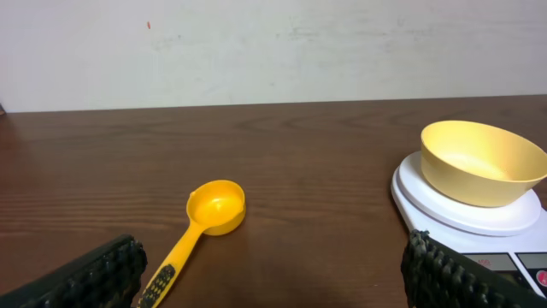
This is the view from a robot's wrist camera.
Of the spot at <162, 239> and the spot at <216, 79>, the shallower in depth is the spot at <162, 239>.
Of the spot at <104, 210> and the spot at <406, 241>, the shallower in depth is the spot at <406, 241>.
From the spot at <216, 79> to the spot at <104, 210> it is 34.1 cm.
